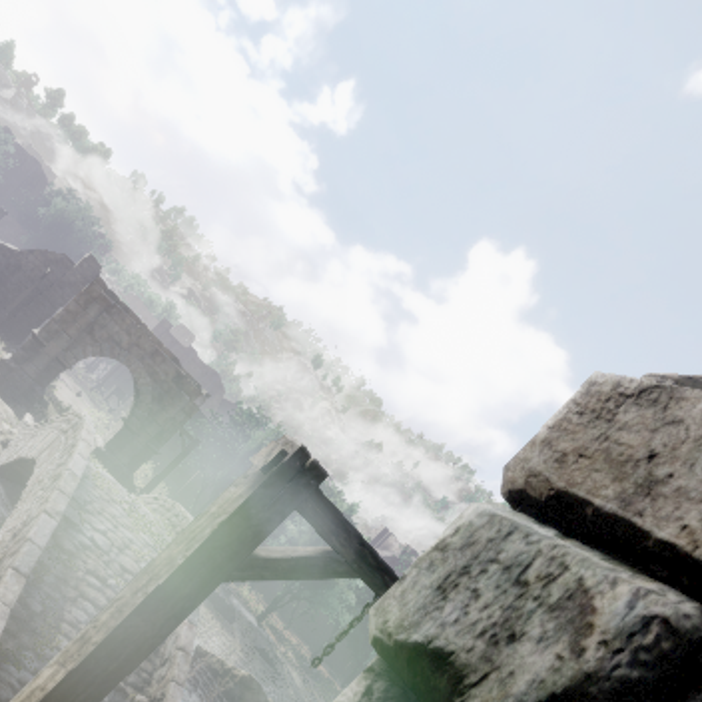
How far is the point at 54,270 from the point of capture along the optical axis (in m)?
37.0

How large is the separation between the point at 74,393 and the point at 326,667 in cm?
3011

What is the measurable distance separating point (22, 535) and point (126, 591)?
8.74 meters

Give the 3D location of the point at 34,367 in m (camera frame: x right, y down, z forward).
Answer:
(-13.97, 0.82, 26.82)

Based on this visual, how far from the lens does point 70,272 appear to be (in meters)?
37.1

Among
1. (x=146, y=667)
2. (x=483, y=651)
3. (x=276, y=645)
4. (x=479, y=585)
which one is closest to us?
(x=483, y=651)

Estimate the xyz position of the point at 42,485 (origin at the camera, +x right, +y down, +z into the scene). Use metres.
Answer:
(-6.42, 2.82, 12.38)

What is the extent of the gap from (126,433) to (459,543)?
29.2 metres

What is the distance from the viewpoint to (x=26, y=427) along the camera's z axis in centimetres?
2073

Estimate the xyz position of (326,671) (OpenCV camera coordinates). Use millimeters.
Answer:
(-2067, 25504, 47820)

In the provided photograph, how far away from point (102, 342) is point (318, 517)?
2682 cm

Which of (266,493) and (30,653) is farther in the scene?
(30,653)

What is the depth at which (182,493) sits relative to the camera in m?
46.7

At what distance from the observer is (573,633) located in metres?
1.48

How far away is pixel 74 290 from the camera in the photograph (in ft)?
122

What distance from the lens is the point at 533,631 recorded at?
1533mm

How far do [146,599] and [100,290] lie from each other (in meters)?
27.0

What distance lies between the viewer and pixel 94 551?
40.1 feet

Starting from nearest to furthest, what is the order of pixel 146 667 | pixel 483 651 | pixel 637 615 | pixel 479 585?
pixel 637 615, pixel 483 651, pixel 479 585, pixel 146 667

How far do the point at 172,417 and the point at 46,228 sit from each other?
42013 mm

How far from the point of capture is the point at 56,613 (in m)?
10.3

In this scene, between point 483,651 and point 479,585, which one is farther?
point 479,585

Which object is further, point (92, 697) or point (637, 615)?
point (92, 697)
